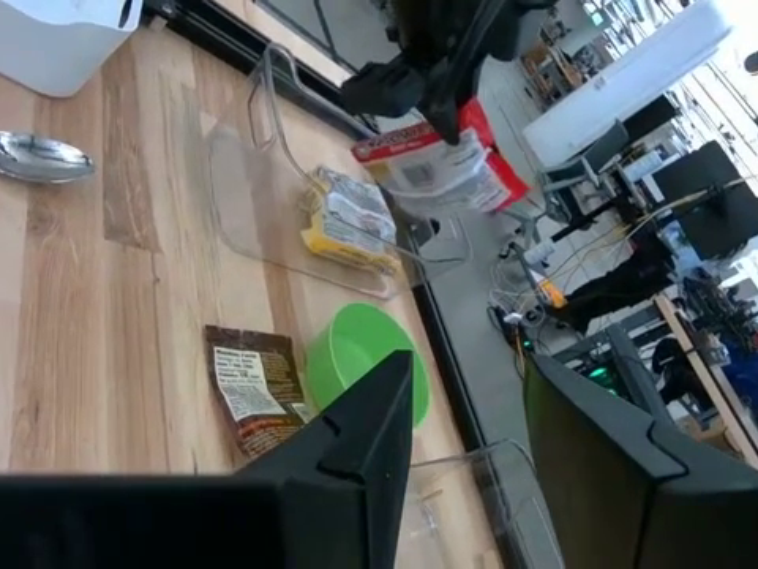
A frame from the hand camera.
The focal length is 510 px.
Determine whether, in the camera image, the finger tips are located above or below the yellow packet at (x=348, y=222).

below

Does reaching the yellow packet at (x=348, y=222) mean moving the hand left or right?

left

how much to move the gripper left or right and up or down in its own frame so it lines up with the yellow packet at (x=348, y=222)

left by 7.7 cm and down by 4.8 cm

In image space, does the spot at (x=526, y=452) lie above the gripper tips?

no

